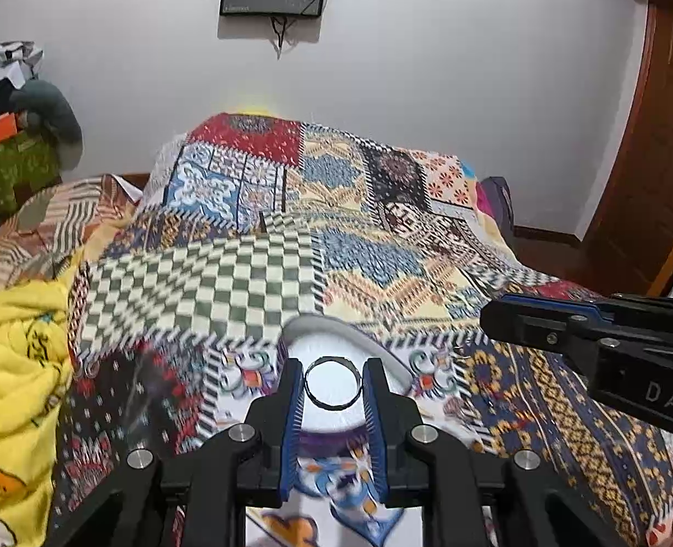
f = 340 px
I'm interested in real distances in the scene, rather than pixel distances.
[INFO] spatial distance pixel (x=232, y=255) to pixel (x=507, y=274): 43 centimetres
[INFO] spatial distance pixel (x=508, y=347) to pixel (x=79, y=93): 178 centimetres
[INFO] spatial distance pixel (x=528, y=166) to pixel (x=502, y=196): 36 centimetres
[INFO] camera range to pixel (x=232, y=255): 31 centimetres
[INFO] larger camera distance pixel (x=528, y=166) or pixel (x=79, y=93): pixel (x=528, y=166)
